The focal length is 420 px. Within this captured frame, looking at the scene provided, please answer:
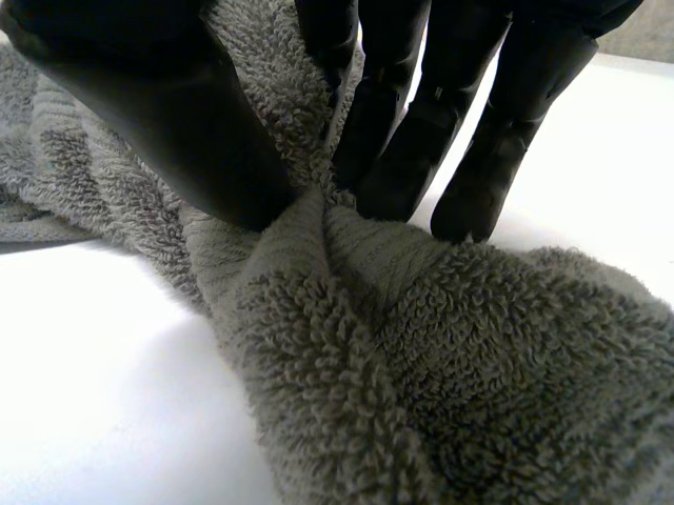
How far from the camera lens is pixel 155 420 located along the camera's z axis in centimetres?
13.5

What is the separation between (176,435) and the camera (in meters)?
0.131
